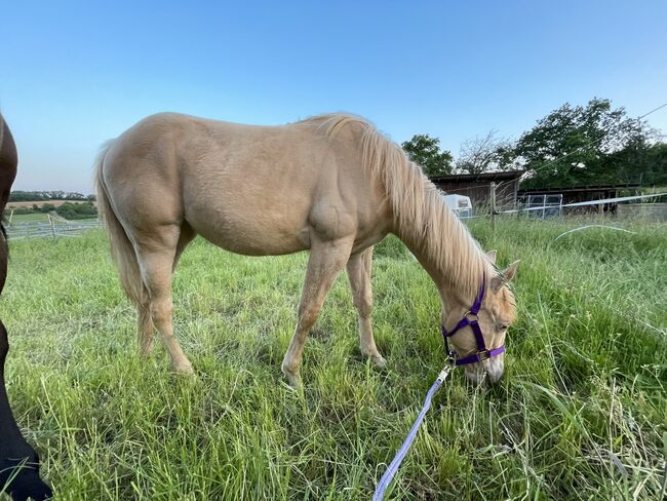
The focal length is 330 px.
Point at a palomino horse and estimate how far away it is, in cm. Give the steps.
Pixel: (286, 215)
Edge pixels: (95, 178), (514, 270)
Span in the image = sqrt((514 - 95)^2 + (270 - 178)^2) = 429 px
Physical span ≈ 190.0 cm
Depth = focal length * physical span / span in the image = 330 * 190.0 / 429 = 146.2 cm
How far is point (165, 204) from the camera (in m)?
1.453
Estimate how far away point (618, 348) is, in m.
1.432
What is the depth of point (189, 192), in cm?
144.6
